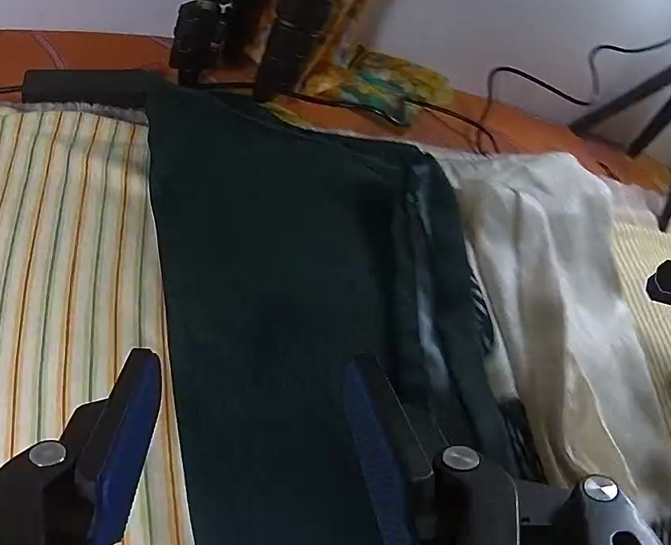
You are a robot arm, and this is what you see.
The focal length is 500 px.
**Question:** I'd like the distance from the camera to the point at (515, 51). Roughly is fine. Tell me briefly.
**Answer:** The distance from the camera to the point at (515, 51) is 34 cm.

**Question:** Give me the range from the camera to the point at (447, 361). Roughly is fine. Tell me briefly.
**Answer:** Looking through the camera, the point at (447, 361) is about 20 cm away.

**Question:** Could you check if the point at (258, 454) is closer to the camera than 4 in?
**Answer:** no

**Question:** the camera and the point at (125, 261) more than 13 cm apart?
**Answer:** yes

